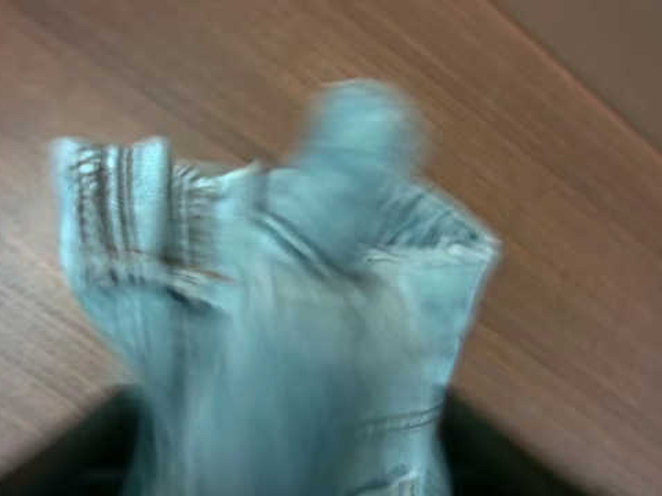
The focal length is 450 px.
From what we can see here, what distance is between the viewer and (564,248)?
1.109ft

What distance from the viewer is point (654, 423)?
1.067ft

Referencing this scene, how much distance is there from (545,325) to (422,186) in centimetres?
12.4

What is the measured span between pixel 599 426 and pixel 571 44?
287mm

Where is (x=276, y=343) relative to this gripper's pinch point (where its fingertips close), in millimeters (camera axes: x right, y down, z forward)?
(-20, 17, 143)

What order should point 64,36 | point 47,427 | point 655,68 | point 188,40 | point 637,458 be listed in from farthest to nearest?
point 655,68 → point 637,458 → point 188,40 → point 64,36 → point 47,427

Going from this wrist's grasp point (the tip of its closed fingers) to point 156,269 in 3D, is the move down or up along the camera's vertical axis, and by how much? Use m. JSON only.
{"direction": "up", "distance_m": 0.023}

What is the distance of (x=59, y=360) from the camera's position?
196mm

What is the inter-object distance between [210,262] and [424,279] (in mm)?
133

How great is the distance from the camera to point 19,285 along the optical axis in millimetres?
198

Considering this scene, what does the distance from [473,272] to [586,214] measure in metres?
0.12

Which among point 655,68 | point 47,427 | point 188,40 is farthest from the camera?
point 655,68

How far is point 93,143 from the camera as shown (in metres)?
0.23

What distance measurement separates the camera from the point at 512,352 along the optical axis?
29.6 centimetres

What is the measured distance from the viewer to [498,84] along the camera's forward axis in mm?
358

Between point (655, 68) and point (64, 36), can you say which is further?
point (655, 68)

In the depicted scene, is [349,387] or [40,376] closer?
[40,376]

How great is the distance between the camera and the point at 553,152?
1.185ft

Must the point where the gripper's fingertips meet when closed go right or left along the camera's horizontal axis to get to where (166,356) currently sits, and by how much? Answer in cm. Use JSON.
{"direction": "left", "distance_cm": 7.2}

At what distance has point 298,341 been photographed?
0.24m

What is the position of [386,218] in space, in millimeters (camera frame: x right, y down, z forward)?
(34, -19, 288)

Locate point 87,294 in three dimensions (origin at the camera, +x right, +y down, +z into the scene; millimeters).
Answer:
(-119, 23, 209)

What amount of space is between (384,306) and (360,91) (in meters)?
0.15

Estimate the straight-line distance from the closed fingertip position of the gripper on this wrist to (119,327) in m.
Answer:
0.15

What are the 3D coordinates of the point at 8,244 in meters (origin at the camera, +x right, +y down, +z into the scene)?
(-0.155, -0.002, 0.200)

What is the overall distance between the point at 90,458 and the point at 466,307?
258mm
